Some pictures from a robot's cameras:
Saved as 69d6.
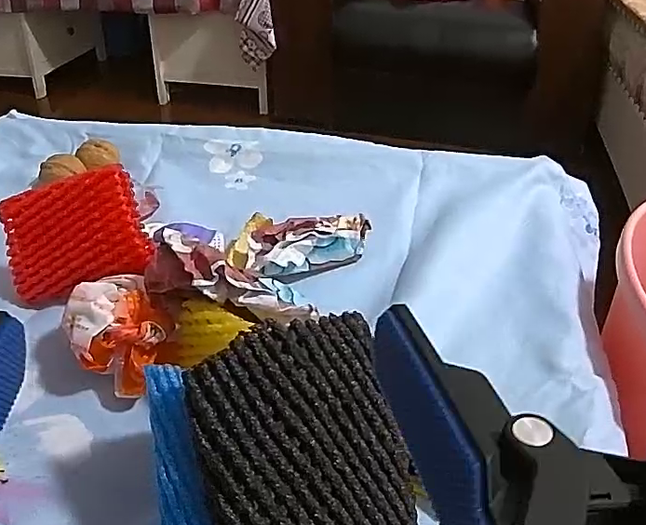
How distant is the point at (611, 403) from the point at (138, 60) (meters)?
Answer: 2.23
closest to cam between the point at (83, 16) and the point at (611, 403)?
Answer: point at (611, 403)
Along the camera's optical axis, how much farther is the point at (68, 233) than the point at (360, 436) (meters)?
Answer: 0.09
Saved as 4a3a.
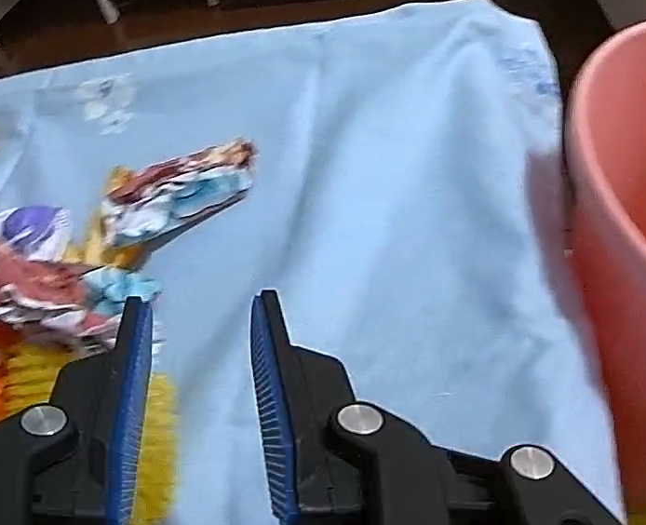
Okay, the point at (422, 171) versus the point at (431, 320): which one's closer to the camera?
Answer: point at (431, 320)
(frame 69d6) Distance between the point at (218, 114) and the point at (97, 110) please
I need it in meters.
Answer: 0.42
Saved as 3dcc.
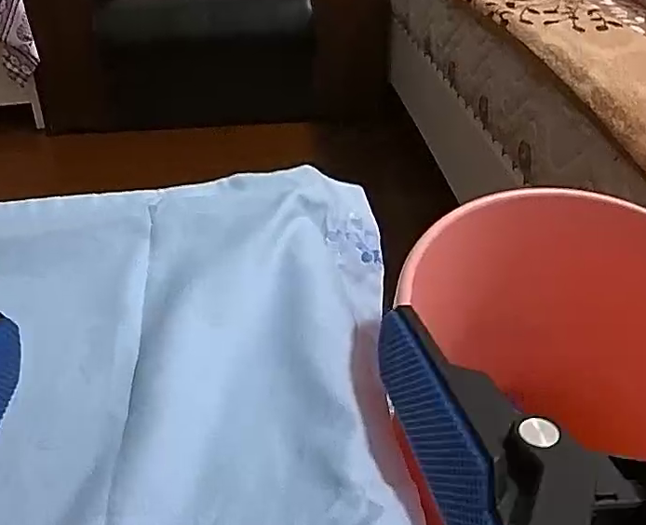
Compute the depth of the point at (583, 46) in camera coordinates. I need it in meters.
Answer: 0.63
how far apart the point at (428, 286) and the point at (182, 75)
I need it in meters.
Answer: 1.21
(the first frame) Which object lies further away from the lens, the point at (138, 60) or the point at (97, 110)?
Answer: point at (138, 60)
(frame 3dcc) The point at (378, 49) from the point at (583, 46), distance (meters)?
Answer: 0.81
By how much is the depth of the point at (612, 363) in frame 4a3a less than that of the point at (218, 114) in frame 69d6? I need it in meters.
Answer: 1.48
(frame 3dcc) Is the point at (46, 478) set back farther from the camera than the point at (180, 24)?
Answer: No
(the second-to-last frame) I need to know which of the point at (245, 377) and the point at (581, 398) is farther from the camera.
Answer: point at (245, 377)
